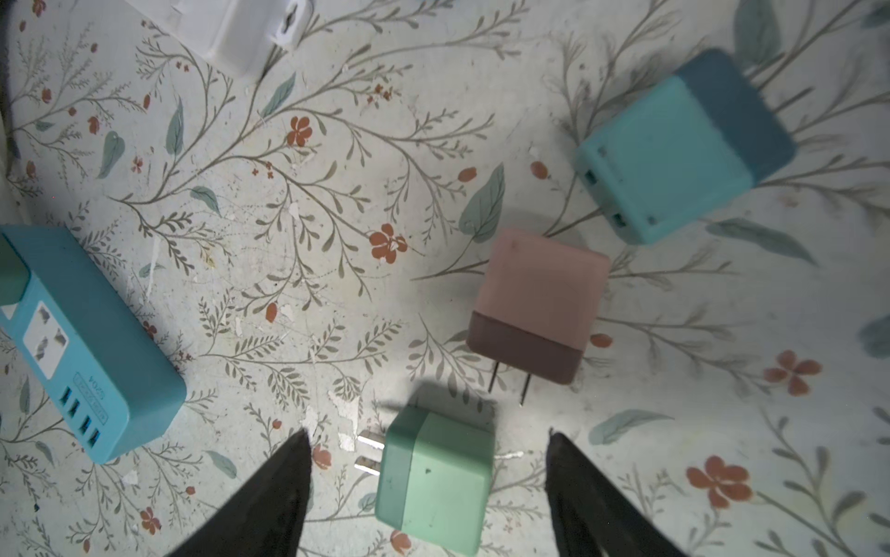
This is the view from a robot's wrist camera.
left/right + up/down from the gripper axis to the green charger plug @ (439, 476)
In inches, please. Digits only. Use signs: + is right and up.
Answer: [0.2, -1.5]
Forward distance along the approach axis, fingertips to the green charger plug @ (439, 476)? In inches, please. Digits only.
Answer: 0.6
